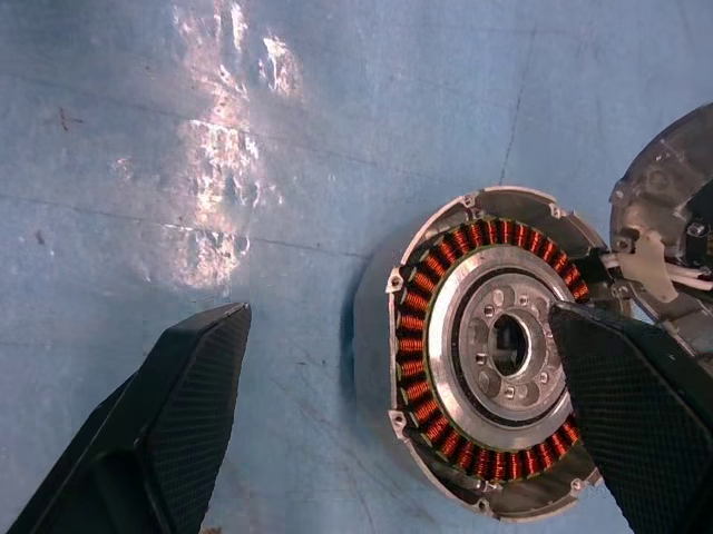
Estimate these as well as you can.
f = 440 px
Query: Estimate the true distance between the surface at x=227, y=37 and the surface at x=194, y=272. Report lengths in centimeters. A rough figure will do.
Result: Somewhere around 8 centimeters.
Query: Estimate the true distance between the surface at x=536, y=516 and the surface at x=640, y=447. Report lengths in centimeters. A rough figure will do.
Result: Somewhere around 7 centimeters.
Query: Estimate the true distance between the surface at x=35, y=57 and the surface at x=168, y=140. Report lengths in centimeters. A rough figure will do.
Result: Somewhere around 4 centimeters.
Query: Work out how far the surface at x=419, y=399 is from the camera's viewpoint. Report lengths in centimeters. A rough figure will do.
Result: Around 13 centimeters.
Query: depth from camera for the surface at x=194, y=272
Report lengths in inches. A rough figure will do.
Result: Estimated at 5 inches.
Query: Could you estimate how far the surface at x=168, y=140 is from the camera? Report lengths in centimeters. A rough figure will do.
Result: The camera is 13 centimeters from the surface at x=168, y=140.
